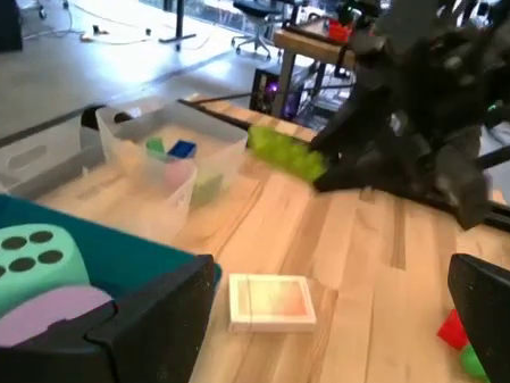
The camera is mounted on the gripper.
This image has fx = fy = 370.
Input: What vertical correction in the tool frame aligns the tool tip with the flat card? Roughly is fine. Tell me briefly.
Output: Jog 18cm down.
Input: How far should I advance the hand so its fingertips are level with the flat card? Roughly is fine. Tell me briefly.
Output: Roughly 24cm ahead of the tips.
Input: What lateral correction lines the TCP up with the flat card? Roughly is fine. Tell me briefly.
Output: It's 5cm left.
